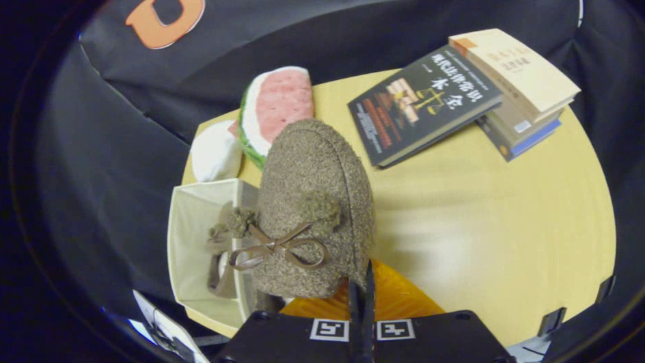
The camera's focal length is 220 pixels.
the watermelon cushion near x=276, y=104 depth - 0.40 metres
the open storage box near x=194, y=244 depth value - 0.38 metres
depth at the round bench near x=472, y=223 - 0.30 metres
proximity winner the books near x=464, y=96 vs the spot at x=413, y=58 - The books near x=464, y=96
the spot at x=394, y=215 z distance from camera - 0.37 metres
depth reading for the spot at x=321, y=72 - 0.61 metres
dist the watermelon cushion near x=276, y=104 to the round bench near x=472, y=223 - 0.44 metres
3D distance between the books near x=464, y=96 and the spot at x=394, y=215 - 0.27 metres
